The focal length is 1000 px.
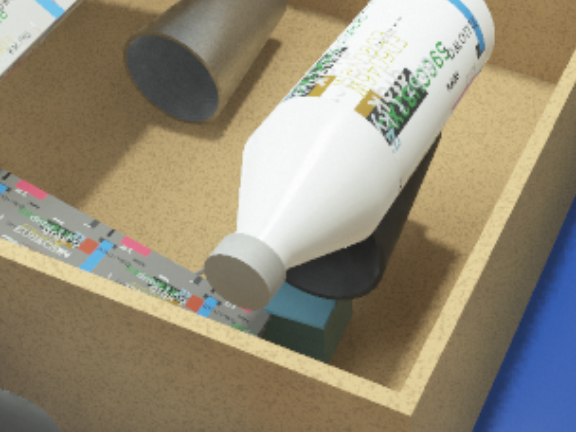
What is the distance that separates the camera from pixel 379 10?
483 millimetres

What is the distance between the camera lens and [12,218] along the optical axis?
53.1cm

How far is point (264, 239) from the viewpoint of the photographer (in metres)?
0.402

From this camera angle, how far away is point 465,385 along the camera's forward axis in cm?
45.3

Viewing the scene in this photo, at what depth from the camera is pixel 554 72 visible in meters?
0.708
